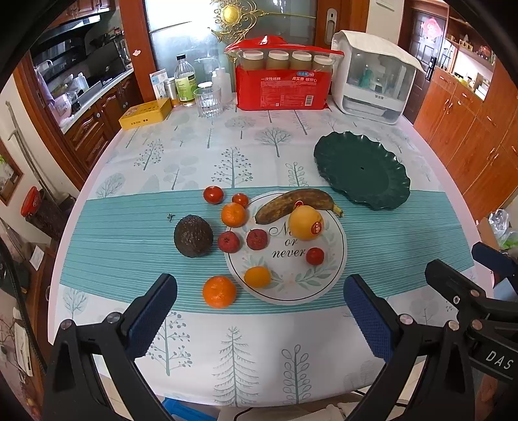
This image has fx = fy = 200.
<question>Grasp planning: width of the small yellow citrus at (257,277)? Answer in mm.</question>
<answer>roughly 39 mm</answer>
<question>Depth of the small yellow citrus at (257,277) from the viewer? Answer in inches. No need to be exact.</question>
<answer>roughly 10 in</answer>
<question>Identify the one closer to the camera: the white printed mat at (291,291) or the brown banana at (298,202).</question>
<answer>the white printed mat</answer>
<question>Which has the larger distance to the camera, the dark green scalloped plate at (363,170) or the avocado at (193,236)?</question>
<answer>the dark green scalloped plate</answer>
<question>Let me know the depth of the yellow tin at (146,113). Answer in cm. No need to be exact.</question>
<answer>roughly 52 cm</answer>
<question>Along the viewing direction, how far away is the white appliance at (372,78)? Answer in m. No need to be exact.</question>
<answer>roughly 0.43 m</answer>
